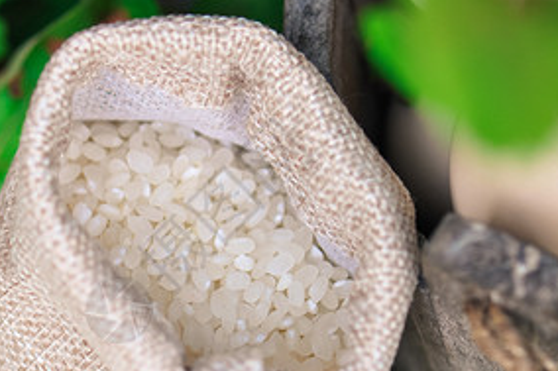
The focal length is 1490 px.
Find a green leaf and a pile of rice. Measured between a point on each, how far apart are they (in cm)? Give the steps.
Green leaf: pixel (488, 57), depth ≈ 25.3 cm
Pile of rice: pixel (209, 242), depth ≈ 36.9 cm
Difference across the image ≈ 5.7 cm
Depth difference = 36.9 − 25.3 = 11.6 cm
Straight-line distance = √(difference across the image² + depth difference²) = √(5.7² + 11.6²) = 12.9 cm
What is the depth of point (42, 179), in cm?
33.6
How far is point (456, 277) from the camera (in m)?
0.318
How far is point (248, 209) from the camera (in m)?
0.374
